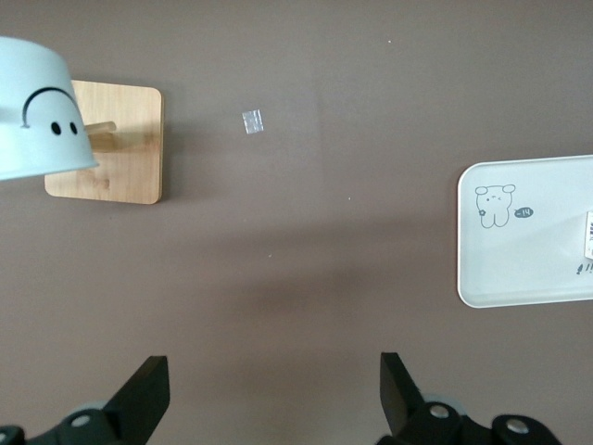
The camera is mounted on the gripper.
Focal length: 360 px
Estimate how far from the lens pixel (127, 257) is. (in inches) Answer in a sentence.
The estimated depth of pixel (127, 257) from the camera is 21.0 in.
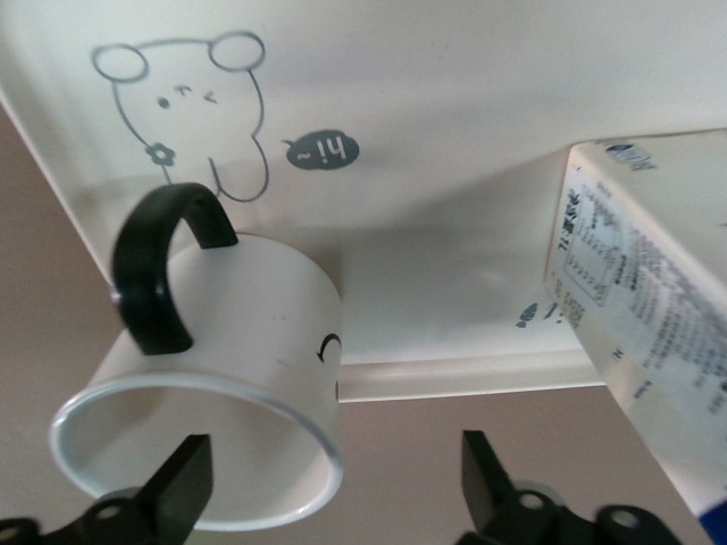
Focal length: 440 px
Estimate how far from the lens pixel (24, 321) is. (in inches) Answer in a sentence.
The estimated depth of pixel (24, 321) from the camera is 8.9 in.
